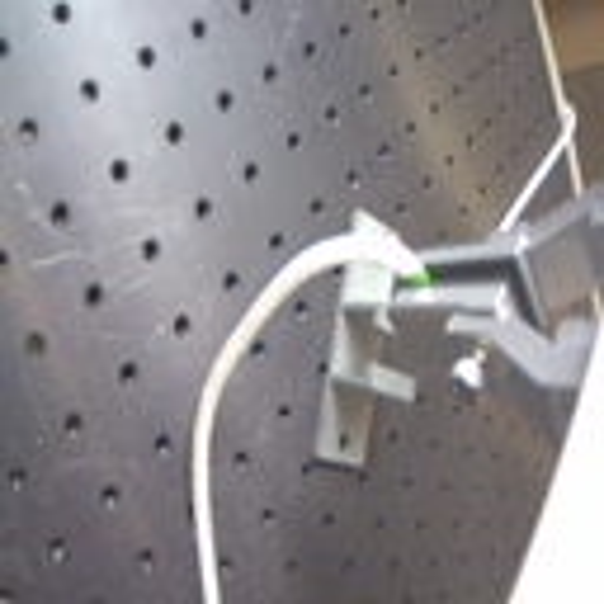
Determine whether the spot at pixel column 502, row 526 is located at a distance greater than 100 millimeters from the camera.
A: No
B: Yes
B: Yes
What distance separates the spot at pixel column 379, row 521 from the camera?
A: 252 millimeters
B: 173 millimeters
A: 252 millimeters
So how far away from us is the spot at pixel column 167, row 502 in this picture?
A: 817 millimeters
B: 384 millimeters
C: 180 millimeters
C: 180 millimeters
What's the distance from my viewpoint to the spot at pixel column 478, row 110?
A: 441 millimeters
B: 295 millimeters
B: 295 millimeters
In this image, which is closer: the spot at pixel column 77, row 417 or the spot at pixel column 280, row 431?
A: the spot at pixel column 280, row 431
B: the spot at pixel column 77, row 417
B: the spot at pixel column 77, row 417
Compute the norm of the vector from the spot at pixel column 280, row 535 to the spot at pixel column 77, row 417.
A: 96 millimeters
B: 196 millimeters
A: 96 millimeters
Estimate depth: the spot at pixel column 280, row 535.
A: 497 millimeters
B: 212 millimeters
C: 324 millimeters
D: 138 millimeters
B: 212 millimeters
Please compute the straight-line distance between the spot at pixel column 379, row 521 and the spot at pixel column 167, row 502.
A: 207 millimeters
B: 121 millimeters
B: 121 millimeters
